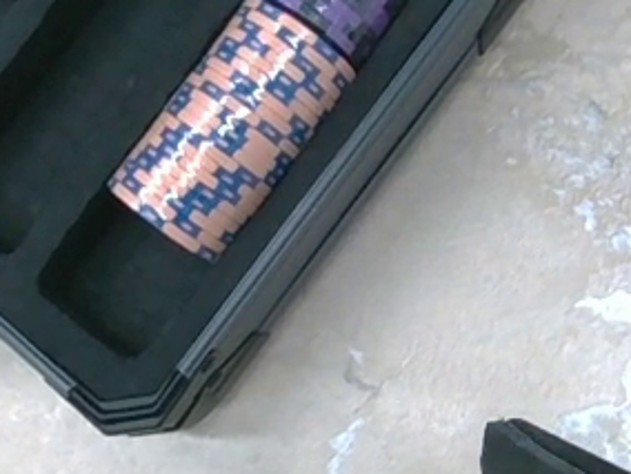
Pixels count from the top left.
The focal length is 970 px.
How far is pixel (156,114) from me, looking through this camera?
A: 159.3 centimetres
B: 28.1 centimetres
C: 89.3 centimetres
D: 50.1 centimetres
B
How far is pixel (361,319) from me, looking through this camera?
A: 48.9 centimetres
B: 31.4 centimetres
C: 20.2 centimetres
B
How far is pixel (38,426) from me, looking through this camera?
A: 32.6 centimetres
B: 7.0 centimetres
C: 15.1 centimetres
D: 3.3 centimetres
A
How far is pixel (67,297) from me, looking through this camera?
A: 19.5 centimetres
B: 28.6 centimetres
B
